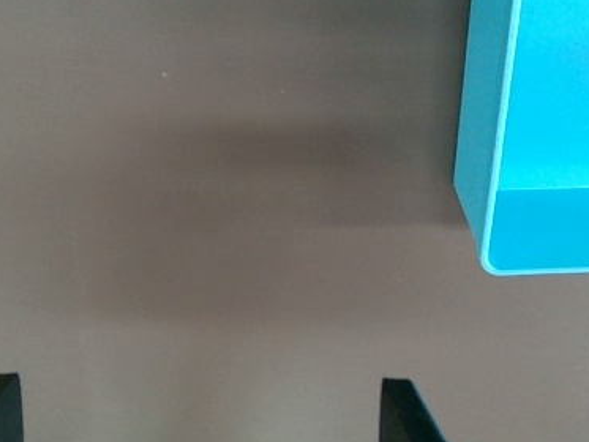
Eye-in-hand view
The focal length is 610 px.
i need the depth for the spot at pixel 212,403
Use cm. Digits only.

58.6

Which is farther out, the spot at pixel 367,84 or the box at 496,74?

spot at pixel 367,84

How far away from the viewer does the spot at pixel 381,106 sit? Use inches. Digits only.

17.8

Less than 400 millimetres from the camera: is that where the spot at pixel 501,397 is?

no

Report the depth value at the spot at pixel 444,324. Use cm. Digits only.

55.0

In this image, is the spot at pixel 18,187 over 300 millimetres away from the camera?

yes

